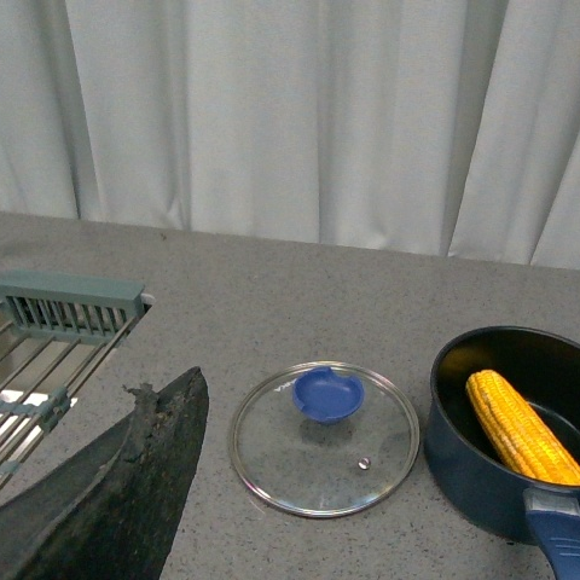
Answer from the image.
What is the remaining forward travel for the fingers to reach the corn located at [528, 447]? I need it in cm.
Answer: 17.8 cm.
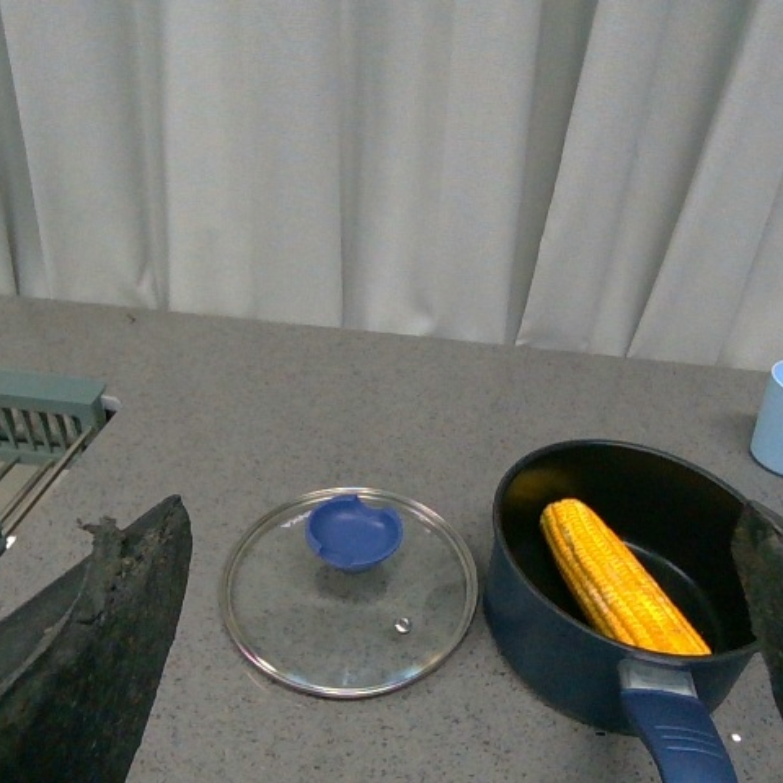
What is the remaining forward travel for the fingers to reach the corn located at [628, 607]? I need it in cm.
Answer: 17.5 cm.
